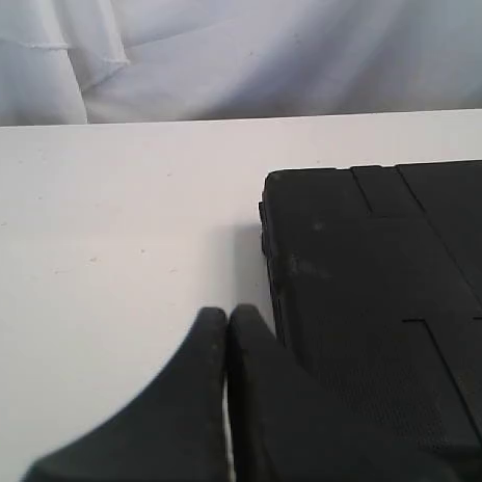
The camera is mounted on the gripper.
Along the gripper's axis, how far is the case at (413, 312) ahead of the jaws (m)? The case at (413, 312) is 0.145 m ahead.
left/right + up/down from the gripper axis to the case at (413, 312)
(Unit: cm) It's 10.2 cm to the right and 7.0 cm down in the gripper's frame.
